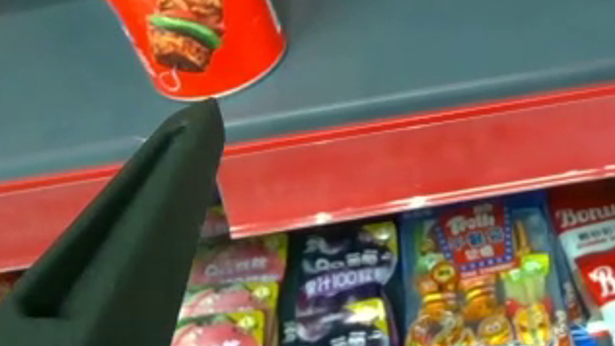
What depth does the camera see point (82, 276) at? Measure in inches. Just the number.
3.6

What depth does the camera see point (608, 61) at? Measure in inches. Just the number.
9.3

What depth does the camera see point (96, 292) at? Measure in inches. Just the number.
3.5

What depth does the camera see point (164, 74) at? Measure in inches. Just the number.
10.9

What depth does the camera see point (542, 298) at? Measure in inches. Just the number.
22.5

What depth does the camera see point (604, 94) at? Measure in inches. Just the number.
9.0

